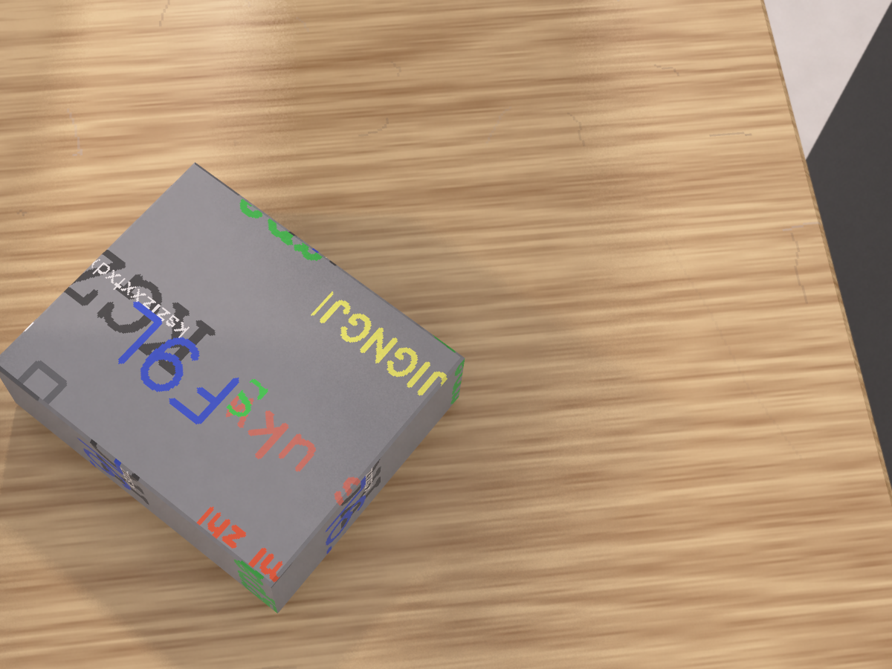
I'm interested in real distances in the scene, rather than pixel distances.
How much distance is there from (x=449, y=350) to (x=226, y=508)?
0.216ft

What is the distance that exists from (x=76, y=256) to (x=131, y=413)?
66 millimetres

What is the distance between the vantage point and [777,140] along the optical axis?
1.328 ft

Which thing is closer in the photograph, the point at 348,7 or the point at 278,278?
the point at 278,278

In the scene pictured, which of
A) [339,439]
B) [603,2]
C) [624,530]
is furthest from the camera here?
[603,2]

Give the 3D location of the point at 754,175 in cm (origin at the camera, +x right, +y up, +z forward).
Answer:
(8.8, 4.5, 39.9)

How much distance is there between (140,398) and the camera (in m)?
0.33

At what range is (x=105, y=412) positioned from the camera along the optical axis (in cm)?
33.1

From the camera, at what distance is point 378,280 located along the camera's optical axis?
0.38m

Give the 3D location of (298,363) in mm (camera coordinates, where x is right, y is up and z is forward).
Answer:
(-36, -7, 339)

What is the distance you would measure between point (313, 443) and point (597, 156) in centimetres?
12.7

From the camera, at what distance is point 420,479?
0.36 meters

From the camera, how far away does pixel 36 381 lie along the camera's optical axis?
0.33m

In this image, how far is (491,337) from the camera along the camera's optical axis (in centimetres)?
37.4

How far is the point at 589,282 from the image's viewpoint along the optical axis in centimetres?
38.3

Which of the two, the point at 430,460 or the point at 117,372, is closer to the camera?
the point at 117,372

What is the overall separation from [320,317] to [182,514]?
2.31 inches
